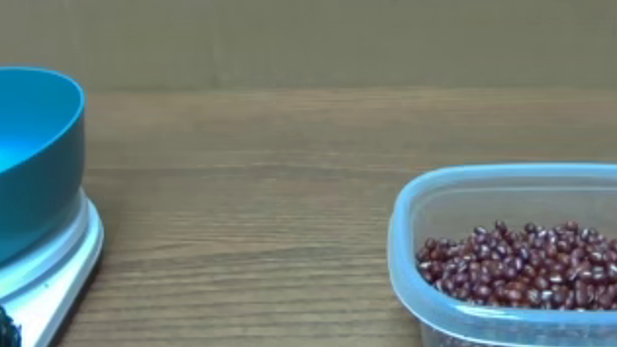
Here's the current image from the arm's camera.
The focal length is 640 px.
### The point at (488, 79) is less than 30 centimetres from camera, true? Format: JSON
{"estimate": false}

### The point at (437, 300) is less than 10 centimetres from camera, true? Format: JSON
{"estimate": false}

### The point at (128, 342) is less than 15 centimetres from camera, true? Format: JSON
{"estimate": false}

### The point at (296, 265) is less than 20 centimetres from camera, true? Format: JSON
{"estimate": false}

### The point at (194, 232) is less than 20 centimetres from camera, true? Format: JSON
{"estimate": false}

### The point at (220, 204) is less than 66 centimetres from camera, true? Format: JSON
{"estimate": true}

